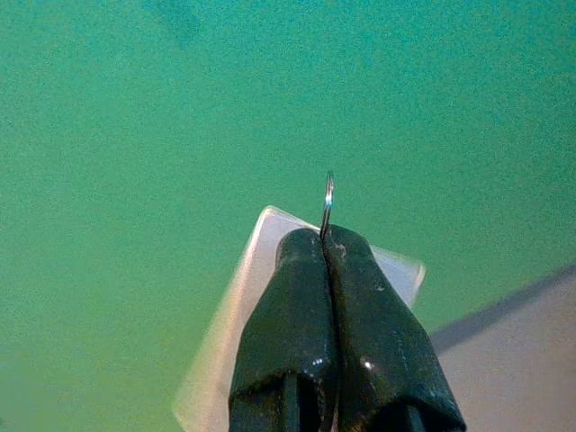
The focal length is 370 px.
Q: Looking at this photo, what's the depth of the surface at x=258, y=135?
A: Roughly 0.206 meters.
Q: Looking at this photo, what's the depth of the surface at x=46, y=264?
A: Roughly 0.200 meters.
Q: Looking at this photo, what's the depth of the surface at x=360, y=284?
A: Roughly 0.069 meters.
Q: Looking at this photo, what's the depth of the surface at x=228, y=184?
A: Roughly 0.212 meters.
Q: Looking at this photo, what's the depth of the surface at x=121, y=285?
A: Roughly 0.217 meters.
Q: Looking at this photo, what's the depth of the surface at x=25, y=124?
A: Roughly 0.174 meters.
